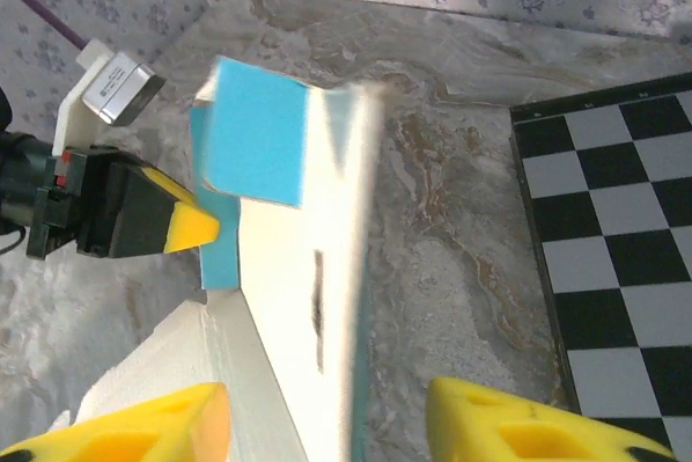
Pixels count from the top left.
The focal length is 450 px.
**Question:** In this picture, how far from the camera is the checkerboard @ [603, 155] (inches)?
**Answer:** I'd say 13.6 inches.

**Question:** how far left or right do the fingers have to go to be in line with the checkerboard
I need it in inches.
**Answer:** 8.5 inches to the right or so.

